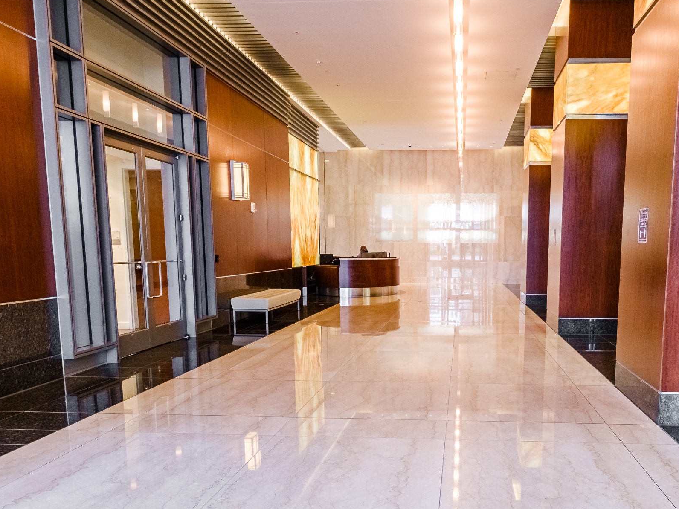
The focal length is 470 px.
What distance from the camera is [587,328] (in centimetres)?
677

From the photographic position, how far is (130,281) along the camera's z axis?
6.59 meters

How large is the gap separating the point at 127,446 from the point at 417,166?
16.0 m

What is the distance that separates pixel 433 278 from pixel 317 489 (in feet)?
46.5

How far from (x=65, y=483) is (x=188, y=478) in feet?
2.33

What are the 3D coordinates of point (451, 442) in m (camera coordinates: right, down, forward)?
(0.79, 1.31, 3.23)

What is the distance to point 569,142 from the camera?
259 inches

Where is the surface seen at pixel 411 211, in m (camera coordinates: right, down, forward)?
(2.86, -1.69, 18.10)

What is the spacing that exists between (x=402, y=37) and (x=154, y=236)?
466 cm

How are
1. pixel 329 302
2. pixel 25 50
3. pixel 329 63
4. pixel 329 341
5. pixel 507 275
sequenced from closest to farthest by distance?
pixel 25 50 < pixel 329 341 < pixel 329 63 < pixel 329 302 < pixel 507 275

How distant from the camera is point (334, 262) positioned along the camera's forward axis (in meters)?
14.1

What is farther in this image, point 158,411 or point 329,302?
point 329,302

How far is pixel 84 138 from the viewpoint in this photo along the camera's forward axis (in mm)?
5488

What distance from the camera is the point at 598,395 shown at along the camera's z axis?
4.09 meters

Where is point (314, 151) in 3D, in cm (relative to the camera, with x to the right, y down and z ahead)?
(-75, -343, 1581)

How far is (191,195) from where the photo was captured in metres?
7.58

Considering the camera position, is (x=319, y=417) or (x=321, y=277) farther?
(x=321, y=277)

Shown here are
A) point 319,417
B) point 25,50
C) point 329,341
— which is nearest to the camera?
point 319,417

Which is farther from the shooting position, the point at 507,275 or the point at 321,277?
the point at 507,275

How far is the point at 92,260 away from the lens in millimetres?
5608

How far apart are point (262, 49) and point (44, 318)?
6.37 m

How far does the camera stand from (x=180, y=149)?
734 cm

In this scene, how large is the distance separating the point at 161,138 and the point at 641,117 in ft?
20.1
